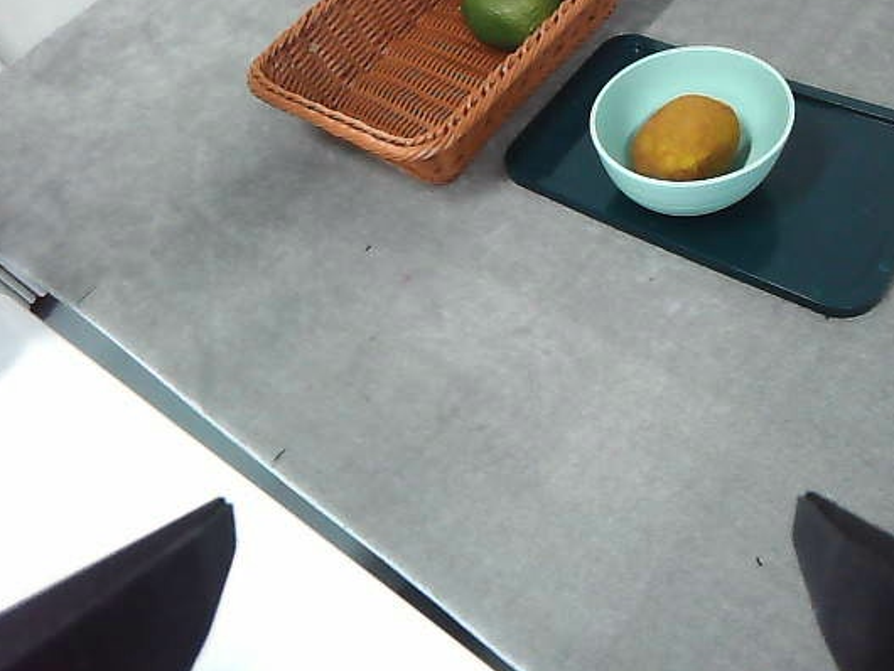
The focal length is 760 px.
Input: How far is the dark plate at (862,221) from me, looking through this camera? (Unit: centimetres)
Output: about 46.0 centimetres
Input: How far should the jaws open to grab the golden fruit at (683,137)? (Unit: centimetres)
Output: about 6.5 centimetres
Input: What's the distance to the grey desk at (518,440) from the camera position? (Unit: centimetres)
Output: about 42.6 centimetres
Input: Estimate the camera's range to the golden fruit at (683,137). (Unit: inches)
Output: about 18.1 inches
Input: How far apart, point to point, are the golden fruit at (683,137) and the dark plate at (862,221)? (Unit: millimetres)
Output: about 119 millimetres
